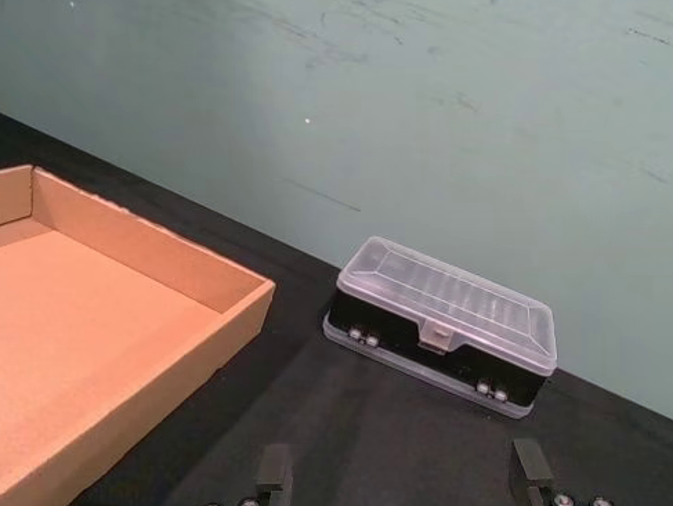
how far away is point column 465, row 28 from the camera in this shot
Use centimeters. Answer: Approx. 62.8cm
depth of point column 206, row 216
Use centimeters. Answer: Approx. 49.2cm
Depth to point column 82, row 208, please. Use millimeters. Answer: Approx. 386mm
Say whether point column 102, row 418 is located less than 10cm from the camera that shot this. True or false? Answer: False
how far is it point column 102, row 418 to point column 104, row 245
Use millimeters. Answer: Approx. 196mm
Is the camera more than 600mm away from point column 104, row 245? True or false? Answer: False
